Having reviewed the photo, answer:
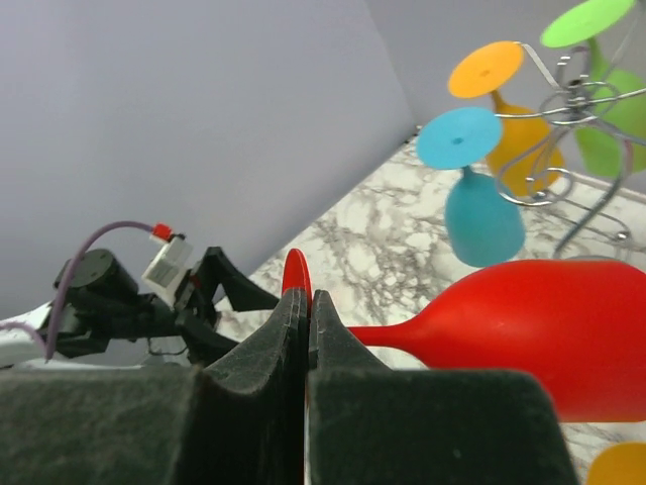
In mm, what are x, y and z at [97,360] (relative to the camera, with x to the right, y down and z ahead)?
(-396, 199, 678)

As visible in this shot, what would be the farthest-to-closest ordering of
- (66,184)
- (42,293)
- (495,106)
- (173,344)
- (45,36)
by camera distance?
(42,293)
(66,184)
(45,36)
(173,344)
(495,106)

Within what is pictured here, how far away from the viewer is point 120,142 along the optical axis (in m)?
0.733

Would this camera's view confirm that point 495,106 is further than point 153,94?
No

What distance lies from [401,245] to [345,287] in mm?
136

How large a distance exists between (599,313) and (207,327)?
37.8cm

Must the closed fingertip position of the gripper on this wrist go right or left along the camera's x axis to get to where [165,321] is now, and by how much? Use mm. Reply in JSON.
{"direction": "left", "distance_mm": 188}

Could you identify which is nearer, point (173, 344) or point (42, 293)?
point (173, 344)

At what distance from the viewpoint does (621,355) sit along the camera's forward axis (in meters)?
0.161

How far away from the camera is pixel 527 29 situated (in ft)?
1.869

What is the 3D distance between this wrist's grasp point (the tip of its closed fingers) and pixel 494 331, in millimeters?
78

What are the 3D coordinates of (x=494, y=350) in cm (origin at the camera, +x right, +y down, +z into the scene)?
(6.9, 4.3, 16.3)

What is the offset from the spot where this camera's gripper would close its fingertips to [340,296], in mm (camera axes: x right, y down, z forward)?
(34, 78, 612)

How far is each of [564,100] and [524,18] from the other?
1.025 feet

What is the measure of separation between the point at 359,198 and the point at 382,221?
11.4cm

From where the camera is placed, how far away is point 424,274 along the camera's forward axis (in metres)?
0.702

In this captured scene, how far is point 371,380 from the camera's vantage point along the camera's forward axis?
0.105 feet

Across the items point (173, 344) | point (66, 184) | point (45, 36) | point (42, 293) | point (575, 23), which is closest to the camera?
point (575, 23)

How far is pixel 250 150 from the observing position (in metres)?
0.856

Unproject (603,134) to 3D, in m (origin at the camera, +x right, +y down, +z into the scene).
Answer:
(0.286, -0.114, 0.404)

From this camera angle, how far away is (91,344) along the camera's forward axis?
18.75 inches

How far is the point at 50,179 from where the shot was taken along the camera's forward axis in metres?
0.704

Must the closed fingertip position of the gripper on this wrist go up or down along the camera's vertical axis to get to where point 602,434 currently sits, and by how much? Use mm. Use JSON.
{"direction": "down", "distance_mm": 195}

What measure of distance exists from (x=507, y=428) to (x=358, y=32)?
0.954 meters

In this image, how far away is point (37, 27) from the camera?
610 millimetres

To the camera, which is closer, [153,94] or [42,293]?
[153,94]

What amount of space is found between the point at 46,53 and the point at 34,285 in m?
0.431
